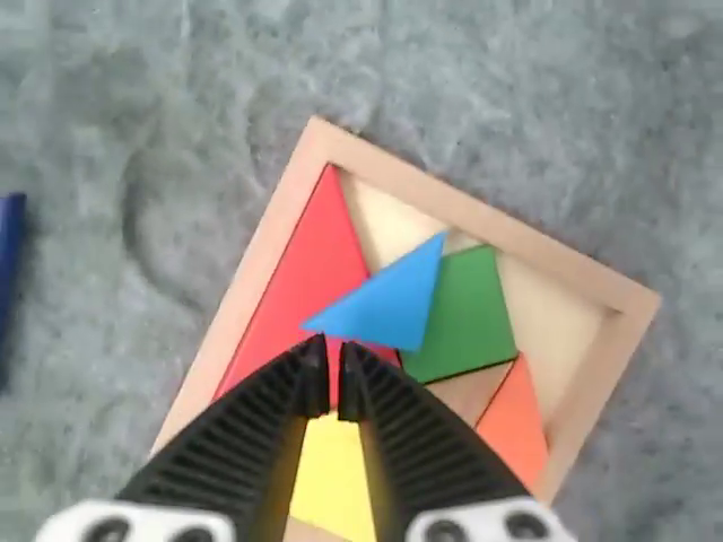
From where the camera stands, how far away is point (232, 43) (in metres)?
0.152

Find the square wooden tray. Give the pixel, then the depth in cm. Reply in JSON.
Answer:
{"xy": [452, 203], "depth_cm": 15.4}

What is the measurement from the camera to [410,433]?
0.314 ft

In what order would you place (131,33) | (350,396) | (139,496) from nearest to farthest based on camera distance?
1. (139,496)
2. (350,396)
3. (131,33)

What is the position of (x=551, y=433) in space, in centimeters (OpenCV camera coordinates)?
(6.4, 5.5, 16.7)

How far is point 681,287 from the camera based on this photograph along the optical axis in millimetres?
170

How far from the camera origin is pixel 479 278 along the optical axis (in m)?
0.157

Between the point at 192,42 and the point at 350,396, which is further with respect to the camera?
the point at 192,42

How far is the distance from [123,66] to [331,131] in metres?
0.064

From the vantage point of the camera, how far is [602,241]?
0.167 metres

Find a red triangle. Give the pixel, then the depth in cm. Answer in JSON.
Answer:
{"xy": [296, 296], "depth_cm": 15.2}

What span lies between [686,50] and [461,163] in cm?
8.0

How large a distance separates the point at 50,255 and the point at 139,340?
0.036 meters

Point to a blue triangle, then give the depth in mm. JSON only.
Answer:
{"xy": [390, 303], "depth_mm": 150}

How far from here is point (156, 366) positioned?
0.527 feet

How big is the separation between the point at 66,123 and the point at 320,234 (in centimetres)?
8.1

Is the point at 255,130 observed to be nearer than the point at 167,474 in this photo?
No

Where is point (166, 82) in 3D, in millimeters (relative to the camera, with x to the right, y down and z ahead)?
(-56, -54, 152)

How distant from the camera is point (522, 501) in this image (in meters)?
0.078

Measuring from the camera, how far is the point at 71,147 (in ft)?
0.498
